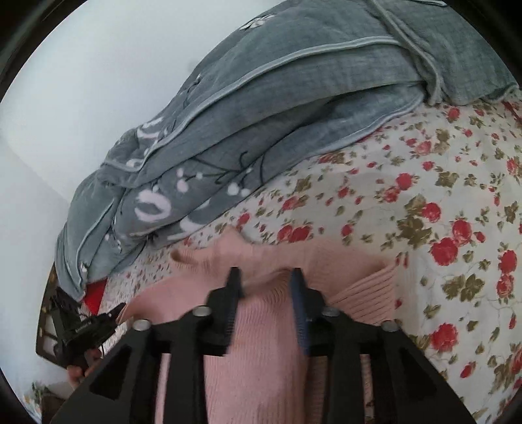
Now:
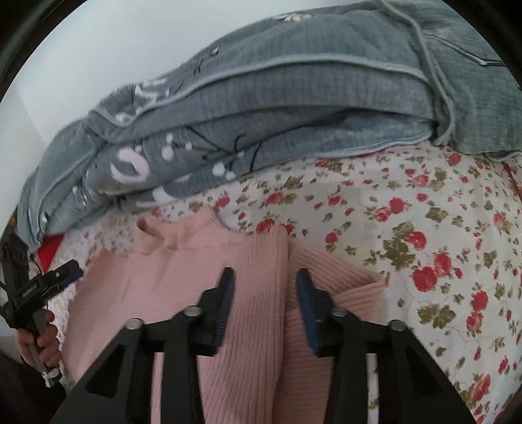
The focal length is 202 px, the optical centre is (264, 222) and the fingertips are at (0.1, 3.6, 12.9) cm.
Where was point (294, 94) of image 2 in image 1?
[277, 101]
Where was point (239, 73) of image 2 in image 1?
[221, 98]
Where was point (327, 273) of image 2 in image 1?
[341, 267]
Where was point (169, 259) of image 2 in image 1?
[204, 282]
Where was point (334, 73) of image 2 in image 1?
[306, 69]
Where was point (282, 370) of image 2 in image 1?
[311, 368]
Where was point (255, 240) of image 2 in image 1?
[277, 248]
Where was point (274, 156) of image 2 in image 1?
[279, 163]
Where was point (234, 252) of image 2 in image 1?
[259, 264]
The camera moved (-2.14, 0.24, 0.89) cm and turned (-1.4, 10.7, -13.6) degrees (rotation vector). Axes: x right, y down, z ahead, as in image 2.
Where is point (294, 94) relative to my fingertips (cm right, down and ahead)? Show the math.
Same point in image 1: (277, 101)
Lens distortion: significant, but it mostly cancels in the depth
Without the rotation = (277, 101) rotated by (1.4, -10.7, 13.6) degrees = (268, 97)
Parallax in x = 268 - 294 = -26 px
Pixels from centre = 268 - 264 = 4 px
Depth = (focal length · move right - pixels from centre · move ahead) / parallax = (202 · (-2.14) - 4 · 0.89) / (-26) = (-432.28 - 3.56) / (-26) = -435.84 / (-26) = 16.8 cm
Right of the camera ≈ 3.0 cm
Down from the camera ≈ -12.6 cm
Offset = (right, down, depth) - fingertips = (3.0, -12.6, 16.8) - (0.1, 3.6, 12.9) = (2.9, -16.2, 3.9) cm
Is that point where the fingertips would close? no
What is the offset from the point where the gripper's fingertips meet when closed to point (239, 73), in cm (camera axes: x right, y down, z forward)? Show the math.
Same point in image 1: (221, 98)
Lens distortion: too large to triangulate
Estimated depth ≈ 17.2 cm
Right of the camera ≈ -2.6 cm
Down from the camera ≈ -16.0 cm
Offset = (right, down, depth) - fingertips = (-2.6, -16.0, 17.2) - (0.1, 3.6, 12.9) = (-2.7, -19.6, 4.3) cm
Is that point where the fingertips would close? no
